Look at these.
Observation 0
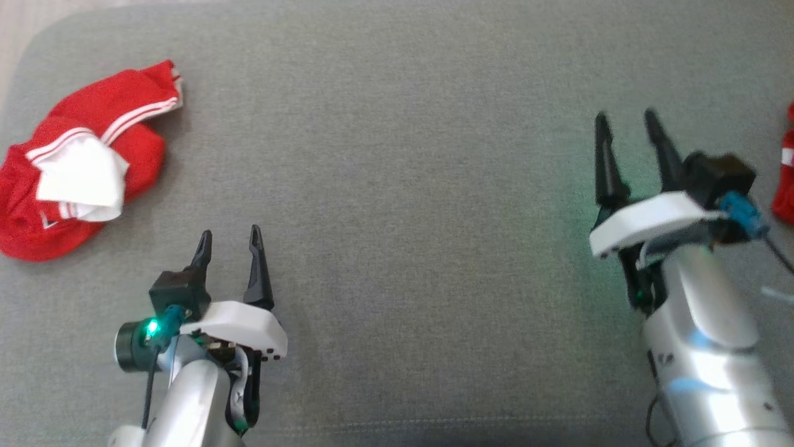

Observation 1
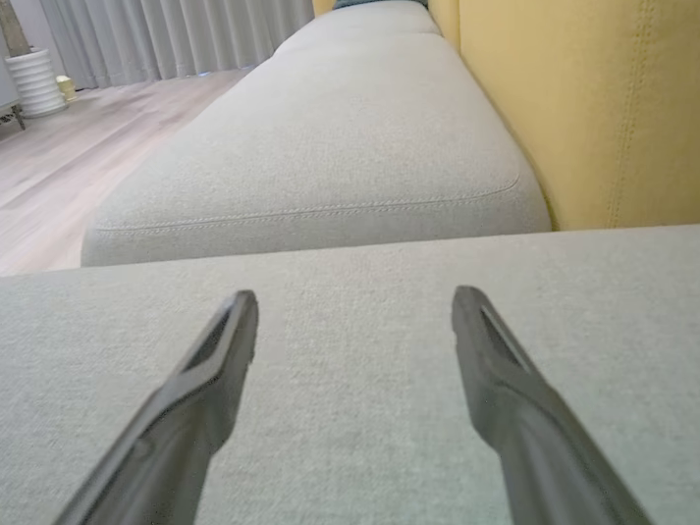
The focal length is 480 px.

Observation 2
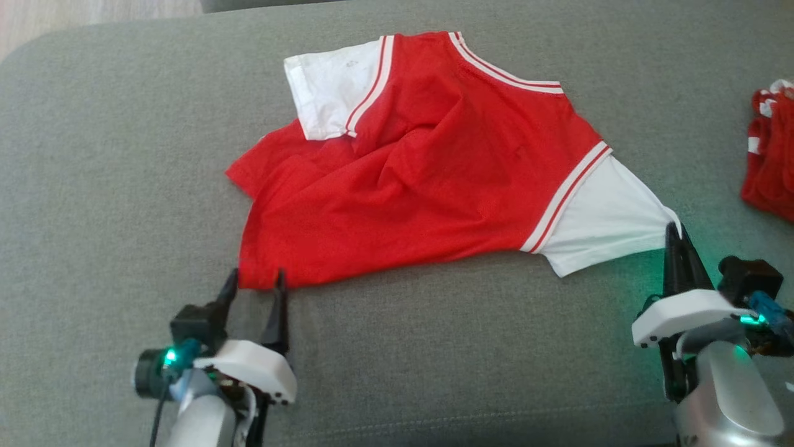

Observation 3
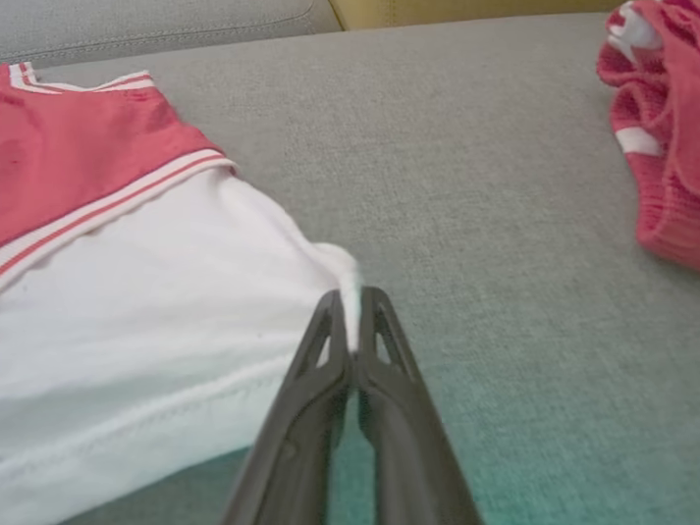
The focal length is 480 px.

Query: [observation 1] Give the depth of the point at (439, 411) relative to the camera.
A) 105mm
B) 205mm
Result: B
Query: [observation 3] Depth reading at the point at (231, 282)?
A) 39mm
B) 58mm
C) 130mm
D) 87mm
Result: C
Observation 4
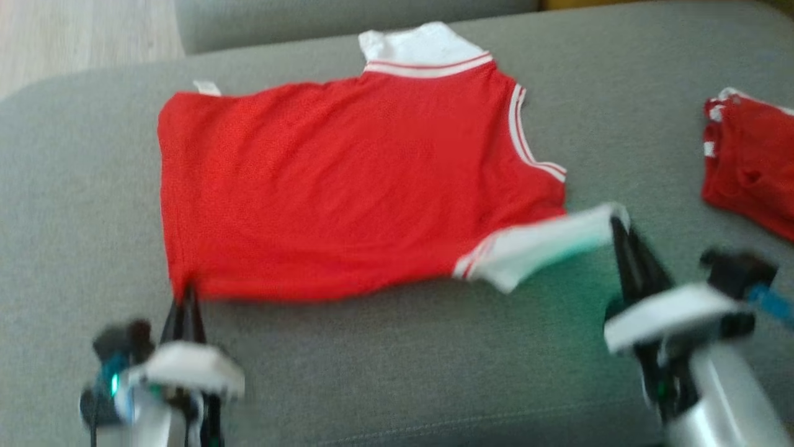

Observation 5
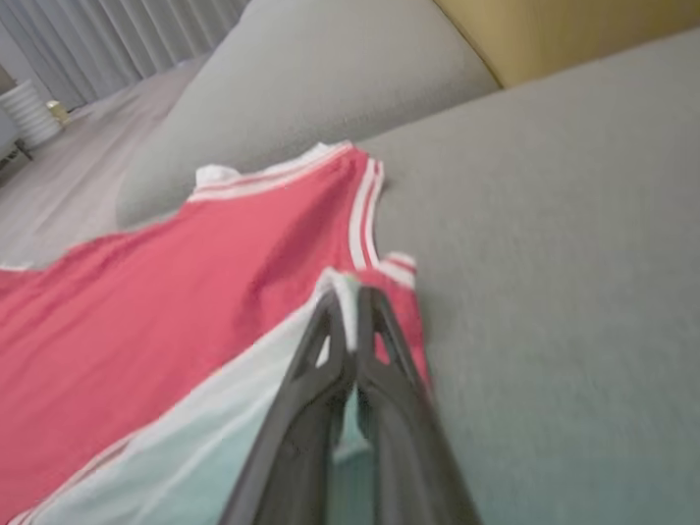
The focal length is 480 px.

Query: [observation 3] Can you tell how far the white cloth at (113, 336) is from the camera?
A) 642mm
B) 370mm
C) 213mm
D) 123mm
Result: D
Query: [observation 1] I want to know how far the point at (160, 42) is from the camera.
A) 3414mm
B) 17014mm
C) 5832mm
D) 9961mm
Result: A
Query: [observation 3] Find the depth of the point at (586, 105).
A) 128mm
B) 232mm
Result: B
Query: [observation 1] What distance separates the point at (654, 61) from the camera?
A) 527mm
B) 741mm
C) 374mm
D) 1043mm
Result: C
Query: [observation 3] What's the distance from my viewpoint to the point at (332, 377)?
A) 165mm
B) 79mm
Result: B
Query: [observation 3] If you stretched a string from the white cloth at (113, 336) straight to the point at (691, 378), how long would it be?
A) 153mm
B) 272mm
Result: A
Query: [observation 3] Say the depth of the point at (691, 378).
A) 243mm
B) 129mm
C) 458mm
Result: B
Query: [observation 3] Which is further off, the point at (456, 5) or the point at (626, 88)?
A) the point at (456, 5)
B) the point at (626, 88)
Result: A
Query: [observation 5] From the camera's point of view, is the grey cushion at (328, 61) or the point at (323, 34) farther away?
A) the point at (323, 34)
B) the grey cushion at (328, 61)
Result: A
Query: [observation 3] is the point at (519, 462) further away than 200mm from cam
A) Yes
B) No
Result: B
